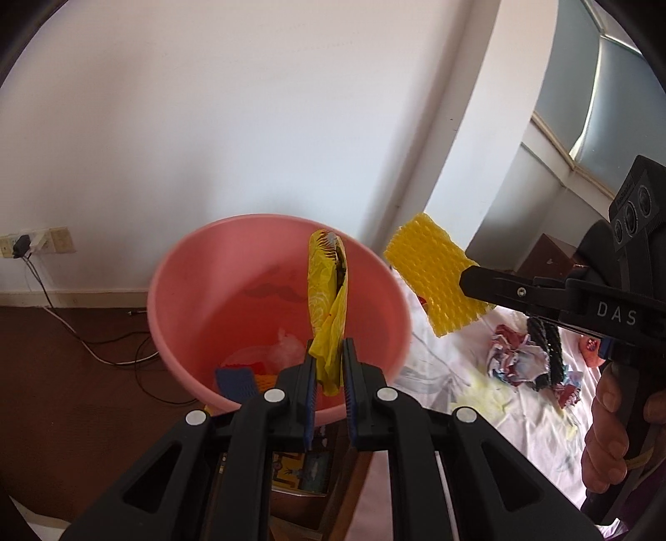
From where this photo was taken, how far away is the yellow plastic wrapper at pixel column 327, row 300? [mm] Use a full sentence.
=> The yellow plastic wrapper at pixel column 327, row 300 is at a depth of 123 mm.
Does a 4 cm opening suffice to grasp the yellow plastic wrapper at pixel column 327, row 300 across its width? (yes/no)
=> Yes
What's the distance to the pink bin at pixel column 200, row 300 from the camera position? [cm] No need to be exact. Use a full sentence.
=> From where the picture was taken, the pink bin at pixel column 200, row 300 is about 26 cm away.
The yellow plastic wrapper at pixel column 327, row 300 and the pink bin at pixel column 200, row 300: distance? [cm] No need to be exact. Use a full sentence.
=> As the crow flies, the yellow plastic wrapper at pixel column 327, row 300 to the pink bin at pixel column 200, row 300 is 19 cm.
